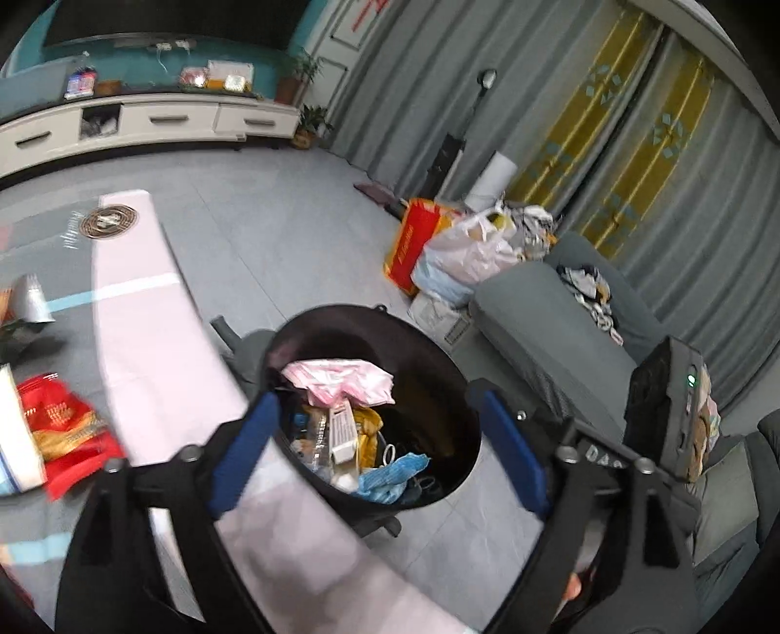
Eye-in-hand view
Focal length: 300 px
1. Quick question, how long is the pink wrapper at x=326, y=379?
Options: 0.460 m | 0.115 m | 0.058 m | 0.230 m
0.115 m
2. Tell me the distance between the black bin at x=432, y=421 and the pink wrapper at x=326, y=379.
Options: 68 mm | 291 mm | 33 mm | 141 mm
141 mm
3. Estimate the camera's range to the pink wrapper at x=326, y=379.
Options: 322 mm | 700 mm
322 mm
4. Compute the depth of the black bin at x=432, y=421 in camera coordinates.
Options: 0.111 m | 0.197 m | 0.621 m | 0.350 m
0.350 m
